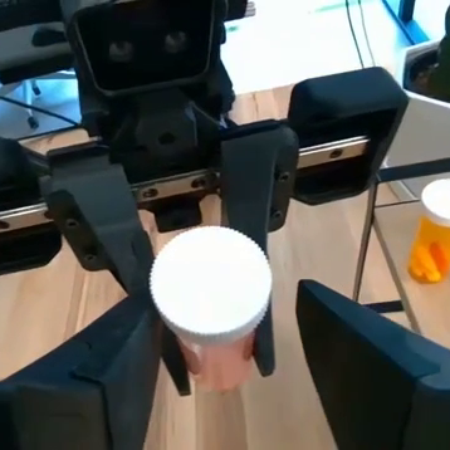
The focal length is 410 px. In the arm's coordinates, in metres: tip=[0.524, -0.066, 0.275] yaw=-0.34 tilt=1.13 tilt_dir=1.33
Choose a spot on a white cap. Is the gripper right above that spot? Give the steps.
White cap: pixel (210, 270)
Where the gripper would land: (237, 296)
Gap right in the picture ≈ -0.005 m
Gap up in the picture ≈ -0.002 m
Picture right, in the arm's axes = (cos(yaw), sin(yaw)) = (cos(-0.34), sin(-0.34)) = (0.943, -0.333)
Picture up, in the arm's axes = (-sin(yaw), cos(yaw)) = (0.333, 0.943)
Move = gap right * picture right + gap up * picture up = -0.005 * (0.943, -0.333) + (-0.002) * (0.333, 0.943) = (-0.005, 0.000) m
Target = tip + move = (0.524, -0.066) + (-0.005, 0.000) = (0.519, -0.066) m
Distance to move = sqrt((-0.005)^2 + 0.000^2) = 0.005 m
Lined up (within 0.02 m)? 0.005 < 0.02, so yes
